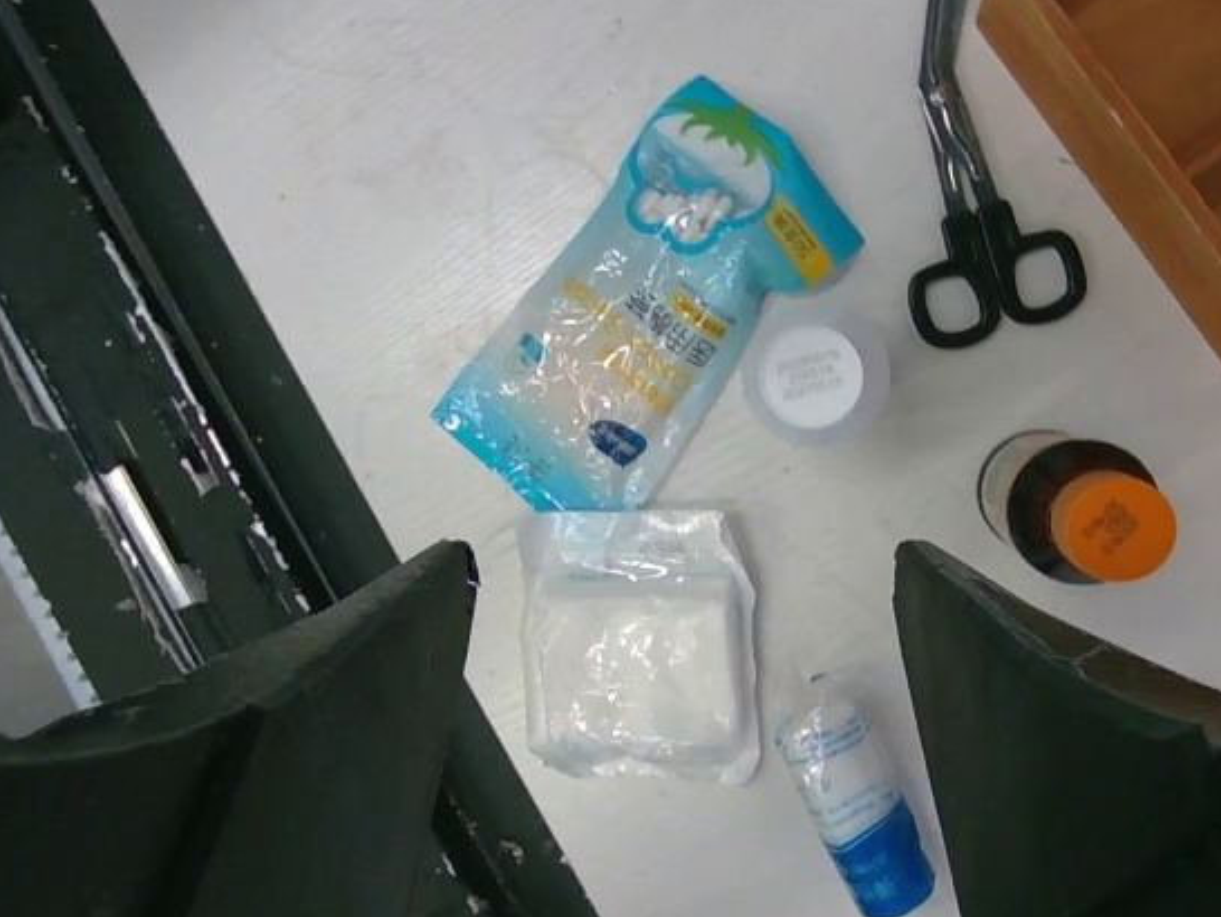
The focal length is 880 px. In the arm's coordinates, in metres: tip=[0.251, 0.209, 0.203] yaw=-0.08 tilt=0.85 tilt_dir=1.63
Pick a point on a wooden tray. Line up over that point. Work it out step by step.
Wooden tray: pixel (1217, 63)
Spot straight below the gripper: (763, 477)
Offset right in the picture ≈ 0.159 m
Offset up in the picture ≈ 0.147 m
Picture right, in the arm's axes = (cos(yaw), sin(yaw)) = (cos(-0.08), sin(-0.08)) = (0.997, -0.080)
Picture up, in the arm's axes = (-sin(yaw), cos(yaw)) = (0.080, 0.997)
Move = offset right × picture right + offset up × picture up = 0.159 × (0.997, -0.080) + 0.147 × (0.080, 0.997) = (0.170, 0.134) m
New position = tip + move = (0.251, 0.209) + (0.170, 0.134) = (0.421, 0.343) m
Distance to move = √(0.170² + 0.134²) = 0.216 m
Lined up already (within 0.02 m)? 0.216 ≥ 0.02, so no
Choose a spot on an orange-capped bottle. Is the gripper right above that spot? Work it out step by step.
Orange-capped bottle: pixel (1078, 506)
Spot straight below the gripper: (763, 477)
Offset right in the picture ≈ 0.091 m
Offset up in the picture ≈ -0.001 m
Picture right, in the arm's axes = (cos(yaw), sin(yaw)) = (cos(-0.08), sin(-0.08)) = (0.997, -0.080)
Picture up, in the arm's axes = (-sin(yaw), cos(yaw)) = (0.080, 0.997)
Move = offset right × picture right + offset up × picture up = 0.091 × (0.997, -0.080) + (-0.001) × (0.080, 0.997) = (0.091, -0.008) m
New position = tip + move = (0.251, 0.209) + (0.091, -0.008) = (0.342, 0.201) m
Distance to move = √(0.091² + (-0.008)²) = 0.091 m
Lined up (within 0.02 m)? 0.091 ≥ 0.02, so no
